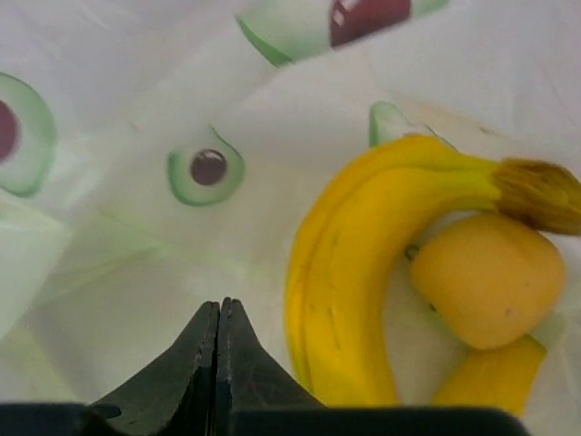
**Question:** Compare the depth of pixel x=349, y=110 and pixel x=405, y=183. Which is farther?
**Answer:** pixel x=349, y=110

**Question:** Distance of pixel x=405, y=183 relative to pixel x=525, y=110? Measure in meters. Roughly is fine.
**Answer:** 0.10 metres

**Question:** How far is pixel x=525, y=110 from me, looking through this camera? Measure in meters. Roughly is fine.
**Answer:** 0.30 metres

